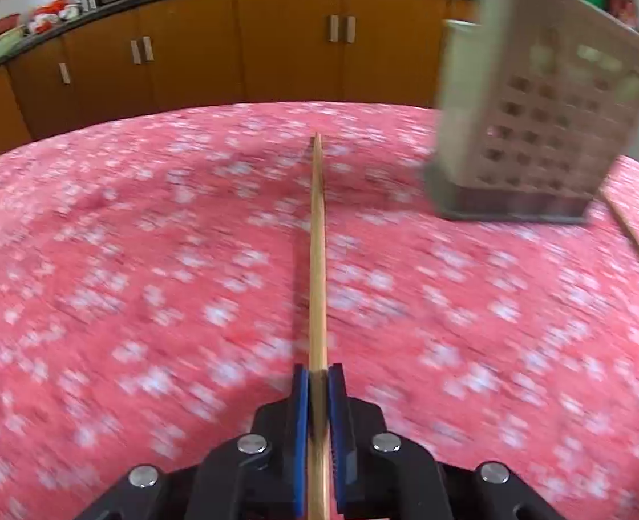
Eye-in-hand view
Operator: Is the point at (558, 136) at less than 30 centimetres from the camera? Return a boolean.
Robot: True
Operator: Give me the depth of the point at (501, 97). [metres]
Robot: About 0.134 metres
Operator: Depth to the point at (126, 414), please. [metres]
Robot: About 0.110 metres
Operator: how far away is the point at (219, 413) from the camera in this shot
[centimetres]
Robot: About 11.4 centimetres
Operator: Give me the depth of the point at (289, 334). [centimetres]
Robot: About 13.8 centimetres
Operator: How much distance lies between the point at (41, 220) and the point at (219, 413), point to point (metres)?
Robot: About 0.196 metres
